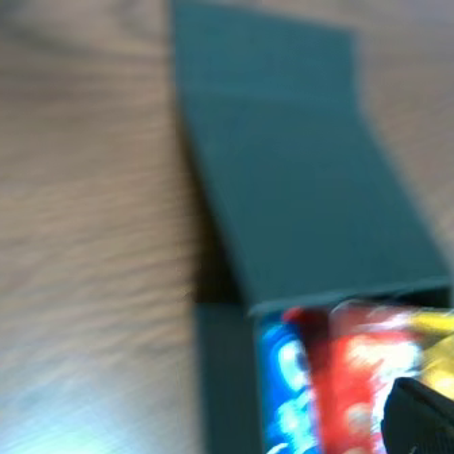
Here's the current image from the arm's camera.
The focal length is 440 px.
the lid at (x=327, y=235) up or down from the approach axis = down
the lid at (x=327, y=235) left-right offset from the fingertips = right: 10.6 centimeters
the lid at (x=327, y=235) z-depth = 31.1 centimeters
